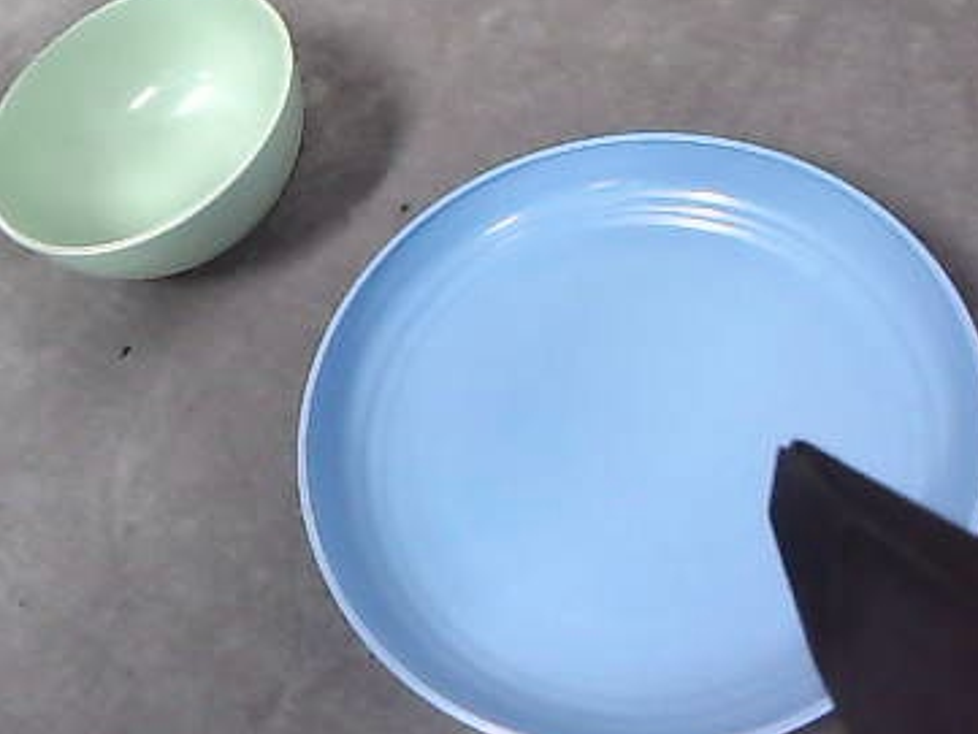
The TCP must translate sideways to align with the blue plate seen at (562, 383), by 76 millimetres to the right.
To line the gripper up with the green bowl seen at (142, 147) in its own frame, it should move 80 millimetres to the left and 105 millimetres down.
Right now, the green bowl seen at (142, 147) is 426 millimetres from the gripper tips.
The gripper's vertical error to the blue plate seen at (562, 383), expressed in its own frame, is 127 millimetres down.
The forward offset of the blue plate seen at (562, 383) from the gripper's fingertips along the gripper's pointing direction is 238 millimetres.
